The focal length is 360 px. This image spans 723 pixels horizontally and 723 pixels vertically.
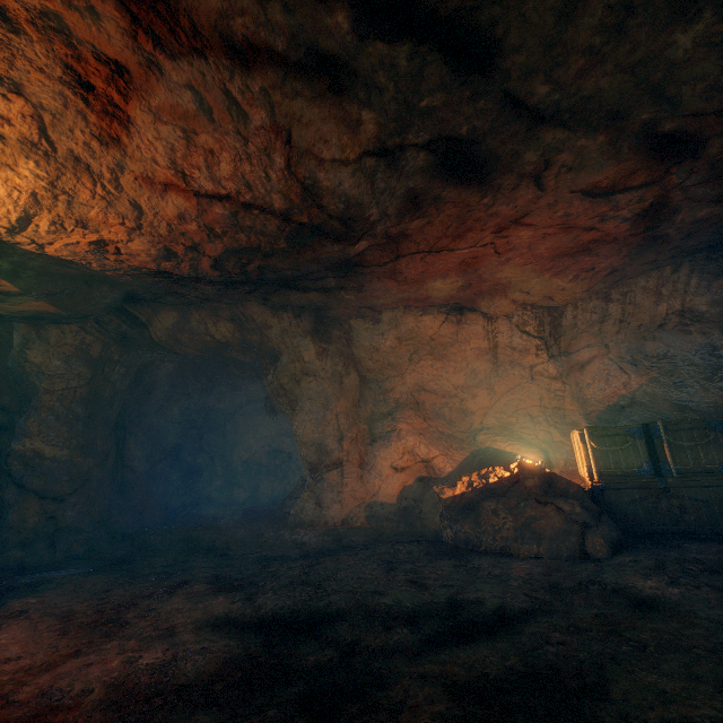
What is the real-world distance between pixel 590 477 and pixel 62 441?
1068 cm

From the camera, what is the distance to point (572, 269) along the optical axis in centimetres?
744

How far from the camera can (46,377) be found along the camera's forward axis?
7957 mm

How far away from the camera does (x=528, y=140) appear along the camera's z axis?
4.18m

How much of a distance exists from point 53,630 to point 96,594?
1.39 m

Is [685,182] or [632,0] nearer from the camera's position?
[632,0]

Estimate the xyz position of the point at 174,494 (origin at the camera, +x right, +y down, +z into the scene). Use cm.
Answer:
(-801, 569, 1549)

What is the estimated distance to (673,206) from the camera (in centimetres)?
542

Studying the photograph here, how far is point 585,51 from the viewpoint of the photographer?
3244 mm

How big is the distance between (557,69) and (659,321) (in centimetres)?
728

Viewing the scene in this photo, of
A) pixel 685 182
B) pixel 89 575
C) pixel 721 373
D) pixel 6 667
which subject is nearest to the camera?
pixel 6 667

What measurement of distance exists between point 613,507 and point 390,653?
5.11 meters

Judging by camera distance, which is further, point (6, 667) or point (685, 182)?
point (685, 182)

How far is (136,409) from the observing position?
11.4 meters

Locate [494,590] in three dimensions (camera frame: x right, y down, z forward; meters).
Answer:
(1.53, 2.64, 4.18)

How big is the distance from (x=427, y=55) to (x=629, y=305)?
7684 mm

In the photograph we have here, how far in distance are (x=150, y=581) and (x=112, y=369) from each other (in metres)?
5.60

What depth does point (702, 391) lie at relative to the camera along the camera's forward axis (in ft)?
25.2

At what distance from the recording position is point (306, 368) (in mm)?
9234

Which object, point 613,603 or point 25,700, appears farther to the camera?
point 613,603

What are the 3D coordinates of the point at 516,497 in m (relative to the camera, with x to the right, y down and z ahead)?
(2.70, 2.36, 6.27)

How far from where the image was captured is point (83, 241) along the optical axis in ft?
16.4

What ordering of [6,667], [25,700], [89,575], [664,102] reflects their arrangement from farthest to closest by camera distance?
[89,575] > [664,102] > [6,667] > [25,700]
